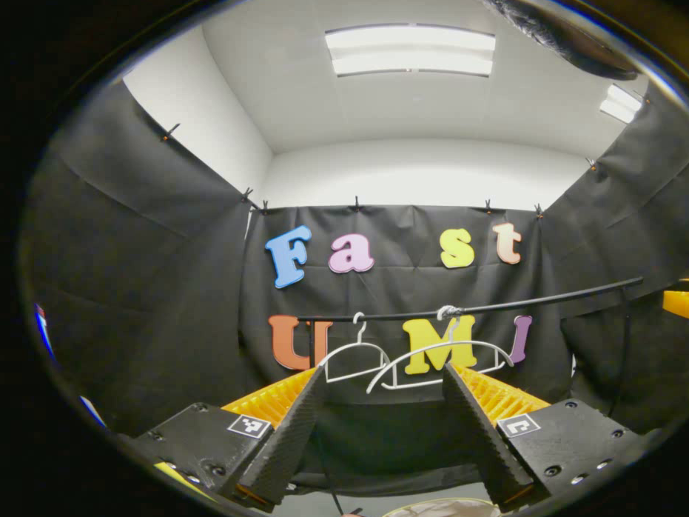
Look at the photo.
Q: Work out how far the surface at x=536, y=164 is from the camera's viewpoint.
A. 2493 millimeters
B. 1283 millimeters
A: B
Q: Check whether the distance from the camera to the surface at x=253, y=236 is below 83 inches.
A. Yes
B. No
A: A
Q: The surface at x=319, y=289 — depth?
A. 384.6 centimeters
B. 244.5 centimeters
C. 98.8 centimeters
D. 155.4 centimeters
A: C
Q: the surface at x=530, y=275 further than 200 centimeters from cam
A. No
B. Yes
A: A
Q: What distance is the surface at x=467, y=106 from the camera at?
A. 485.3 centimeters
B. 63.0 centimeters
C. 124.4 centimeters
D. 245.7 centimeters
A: C
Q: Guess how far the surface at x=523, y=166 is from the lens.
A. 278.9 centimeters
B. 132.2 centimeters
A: B
